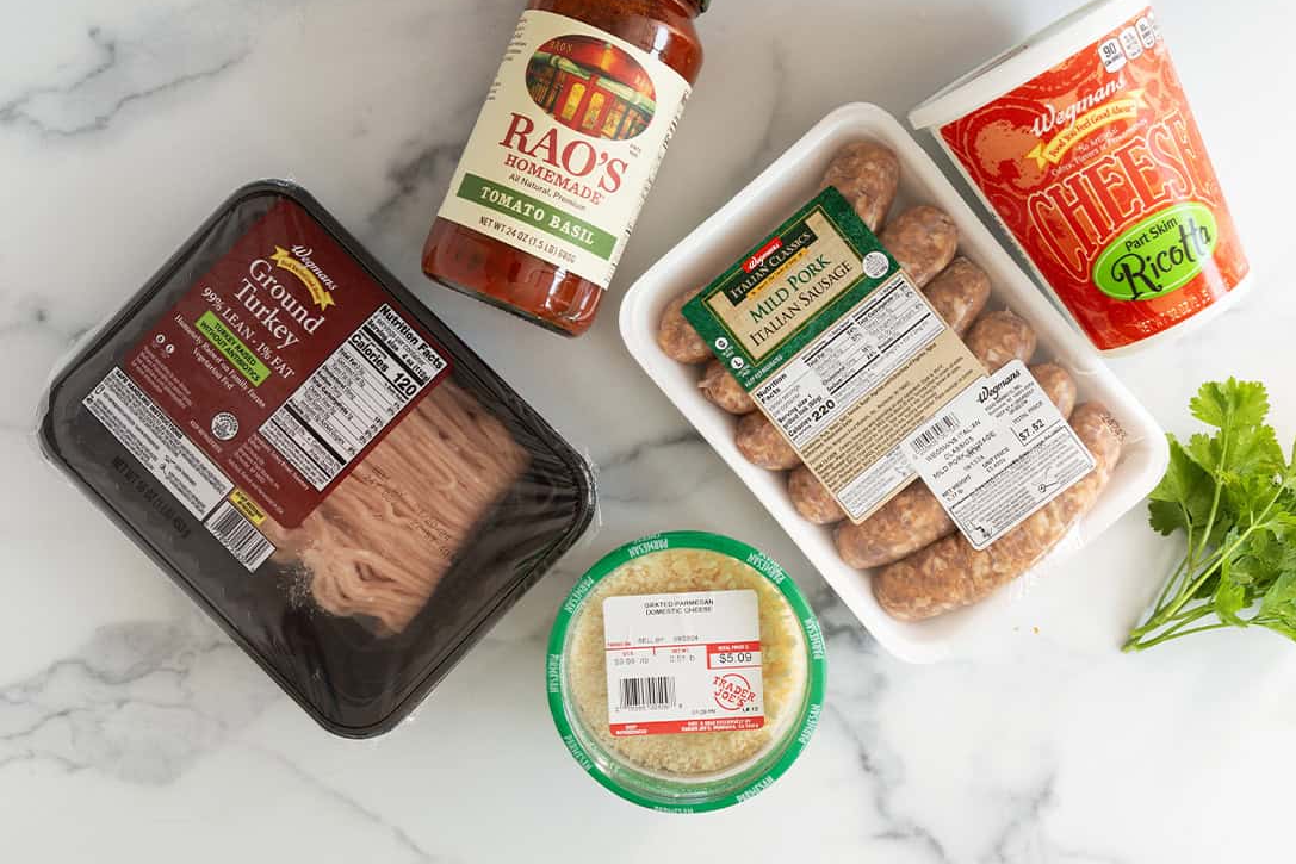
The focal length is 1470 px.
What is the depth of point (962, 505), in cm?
66.1
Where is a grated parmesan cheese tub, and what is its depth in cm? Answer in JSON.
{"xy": [684, 671], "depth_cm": 64.7}
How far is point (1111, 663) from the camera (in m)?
0.723
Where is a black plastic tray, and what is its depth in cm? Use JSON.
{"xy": [264, 596], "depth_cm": 65.2}
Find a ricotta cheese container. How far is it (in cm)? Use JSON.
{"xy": [1097, 171], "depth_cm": 60.4}
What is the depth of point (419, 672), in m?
0.656
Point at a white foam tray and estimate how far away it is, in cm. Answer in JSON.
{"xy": [1008, 291], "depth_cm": 67.5}
